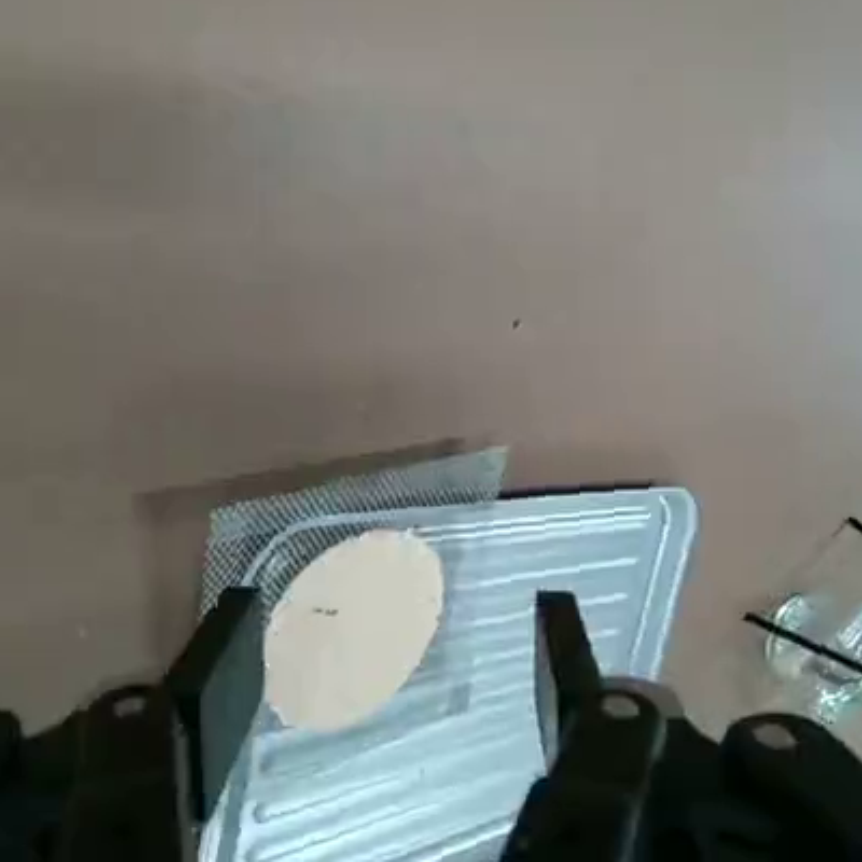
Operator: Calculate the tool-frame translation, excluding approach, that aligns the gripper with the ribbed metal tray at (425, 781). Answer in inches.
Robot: 0.2 left; 6.8 down
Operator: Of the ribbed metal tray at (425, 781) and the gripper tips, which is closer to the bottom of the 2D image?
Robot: the ribbed metal tray at (425, 781)
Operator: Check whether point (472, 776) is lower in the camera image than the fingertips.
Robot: yes
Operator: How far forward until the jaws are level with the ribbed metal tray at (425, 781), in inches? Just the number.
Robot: 8.2
